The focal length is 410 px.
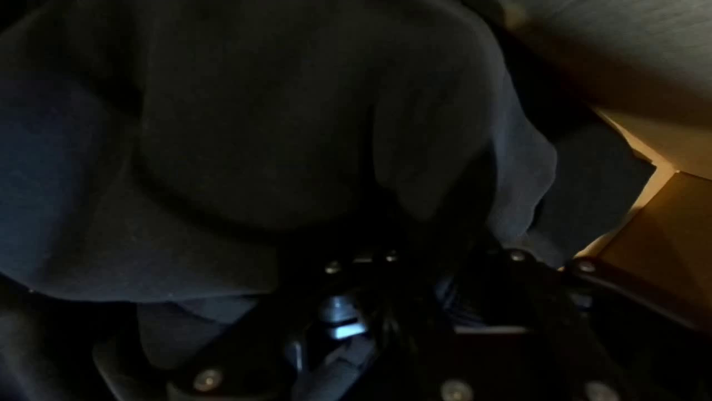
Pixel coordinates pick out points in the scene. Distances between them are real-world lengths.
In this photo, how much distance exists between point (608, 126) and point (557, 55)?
10.5 centimetres

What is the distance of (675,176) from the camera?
0.40 metres

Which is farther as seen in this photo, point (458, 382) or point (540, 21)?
point (540, 21)

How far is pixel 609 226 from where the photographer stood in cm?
40.4

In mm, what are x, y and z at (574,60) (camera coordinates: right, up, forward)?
(155, 100, 292)

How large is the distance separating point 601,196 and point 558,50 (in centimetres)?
16.8

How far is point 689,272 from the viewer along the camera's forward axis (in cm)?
31.6

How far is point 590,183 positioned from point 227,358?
386 mm

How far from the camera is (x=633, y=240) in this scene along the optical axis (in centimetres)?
39.5

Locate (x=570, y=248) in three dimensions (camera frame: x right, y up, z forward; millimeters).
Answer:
(212, -47, 407)

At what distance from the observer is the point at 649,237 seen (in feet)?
1.24

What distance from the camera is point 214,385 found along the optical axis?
3.20 inches

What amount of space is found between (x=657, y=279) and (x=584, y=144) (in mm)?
128

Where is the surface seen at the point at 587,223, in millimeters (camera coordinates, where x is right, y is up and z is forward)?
(224, -21, 398)

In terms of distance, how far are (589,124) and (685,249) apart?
12.7 cm

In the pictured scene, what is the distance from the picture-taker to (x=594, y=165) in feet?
1.23

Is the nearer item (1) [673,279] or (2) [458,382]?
(2) [458,382]

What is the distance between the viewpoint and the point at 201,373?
8.4cm

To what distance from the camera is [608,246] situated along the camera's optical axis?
1.377 feet

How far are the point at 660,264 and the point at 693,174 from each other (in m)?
0.10
